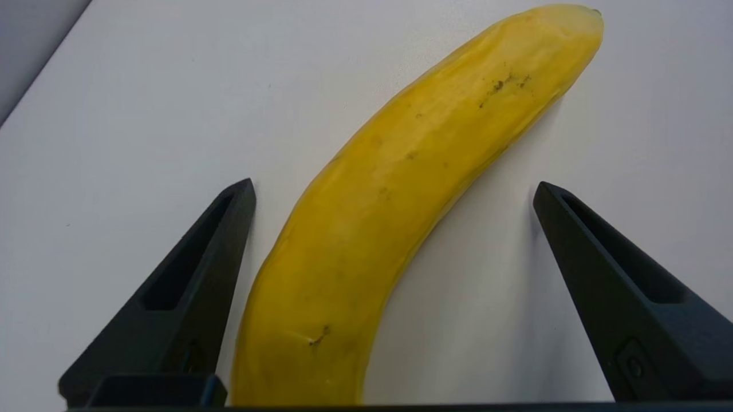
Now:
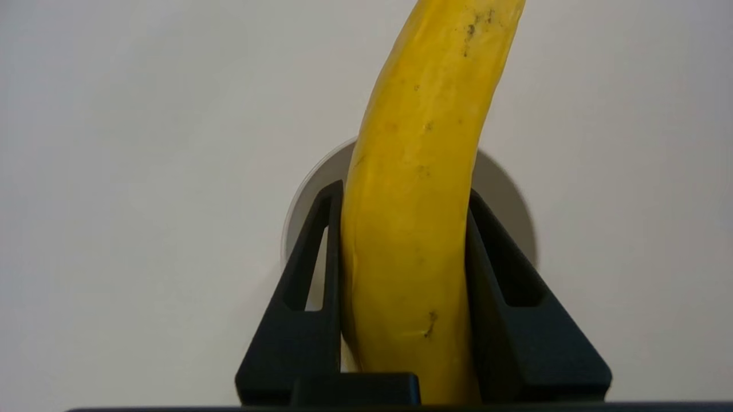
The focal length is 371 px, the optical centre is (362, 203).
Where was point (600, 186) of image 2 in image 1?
out of view
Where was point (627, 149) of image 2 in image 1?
out of view
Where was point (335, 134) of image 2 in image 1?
out of view
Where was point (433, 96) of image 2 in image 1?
moved
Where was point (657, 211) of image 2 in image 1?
out of view
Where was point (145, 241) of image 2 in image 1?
out of view
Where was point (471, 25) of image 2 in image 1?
moved
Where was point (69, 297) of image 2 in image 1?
out of view
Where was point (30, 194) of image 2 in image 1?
out of view
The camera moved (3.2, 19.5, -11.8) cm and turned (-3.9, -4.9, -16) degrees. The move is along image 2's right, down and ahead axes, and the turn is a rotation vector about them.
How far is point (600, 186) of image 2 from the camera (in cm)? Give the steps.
Match in image 1: out of view, so can't triangulate
Depth ≈ 23.4 cm
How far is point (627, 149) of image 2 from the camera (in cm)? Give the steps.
Match in image 1: out of view, so can't triangulate
Depth ≈ 23.6 cm
